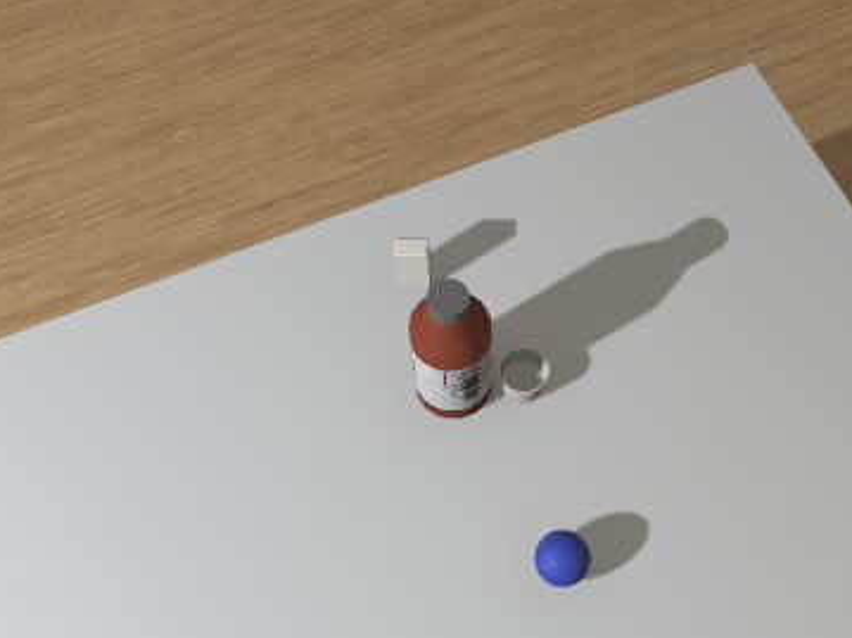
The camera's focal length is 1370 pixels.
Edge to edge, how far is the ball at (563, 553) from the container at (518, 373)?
11.0 centimeters
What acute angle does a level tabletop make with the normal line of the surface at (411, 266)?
1°
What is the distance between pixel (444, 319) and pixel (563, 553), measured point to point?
18.3 centimeters
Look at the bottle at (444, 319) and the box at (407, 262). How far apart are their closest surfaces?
5.9 centimeters
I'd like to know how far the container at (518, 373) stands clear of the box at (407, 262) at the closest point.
9.4 centimeters
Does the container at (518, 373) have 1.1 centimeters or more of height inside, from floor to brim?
yes
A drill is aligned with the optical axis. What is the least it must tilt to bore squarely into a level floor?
29°
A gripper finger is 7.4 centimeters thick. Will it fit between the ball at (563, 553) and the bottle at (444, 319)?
yes
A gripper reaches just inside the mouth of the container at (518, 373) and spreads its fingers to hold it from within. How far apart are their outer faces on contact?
3.6 centimeters
